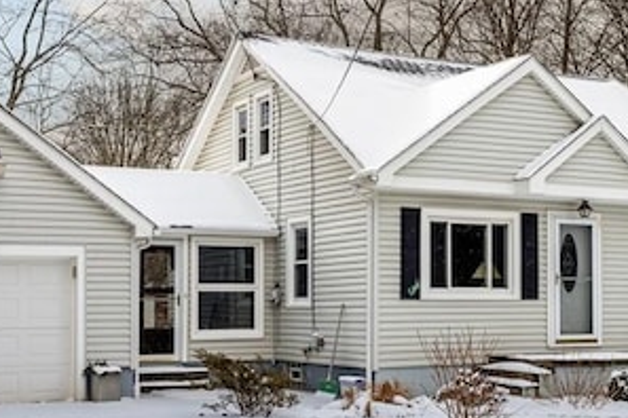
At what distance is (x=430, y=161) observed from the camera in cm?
1758

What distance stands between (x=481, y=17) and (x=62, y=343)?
24.0 meters

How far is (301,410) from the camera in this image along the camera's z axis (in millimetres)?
15411

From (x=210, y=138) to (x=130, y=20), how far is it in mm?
15365

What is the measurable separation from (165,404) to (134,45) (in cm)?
2289

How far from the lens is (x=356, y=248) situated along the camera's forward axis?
1758 cm

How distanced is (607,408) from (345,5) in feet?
78.7

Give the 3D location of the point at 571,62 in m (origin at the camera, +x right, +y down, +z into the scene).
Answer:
(7.84, -4.46, 35.99)

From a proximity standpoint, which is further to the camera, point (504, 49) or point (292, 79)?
point (504, 49)

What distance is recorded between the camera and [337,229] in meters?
18.1

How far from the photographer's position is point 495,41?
36514 mm

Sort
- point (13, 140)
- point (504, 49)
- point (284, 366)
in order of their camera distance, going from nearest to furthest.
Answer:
point (13, 140) → point (284, 366) → point (504, 49)

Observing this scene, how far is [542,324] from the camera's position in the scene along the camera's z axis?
1858 cm

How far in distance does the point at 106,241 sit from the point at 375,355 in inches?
164

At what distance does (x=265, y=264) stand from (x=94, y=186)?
13.8 ft

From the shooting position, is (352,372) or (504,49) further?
(504,49)

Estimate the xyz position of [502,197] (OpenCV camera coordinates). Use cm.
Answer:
(287, -18, 1808)

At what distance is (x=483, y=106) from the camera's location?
18.2m

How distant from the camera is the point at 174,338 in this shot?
19303mm

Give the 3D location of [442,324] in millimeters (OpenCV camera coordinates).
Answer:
(1929, 1724, 17757)

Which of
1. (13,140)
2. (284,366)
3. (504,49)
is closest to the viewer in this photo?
(13,140)

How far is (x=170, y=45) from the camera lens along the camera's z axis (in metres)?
36.8
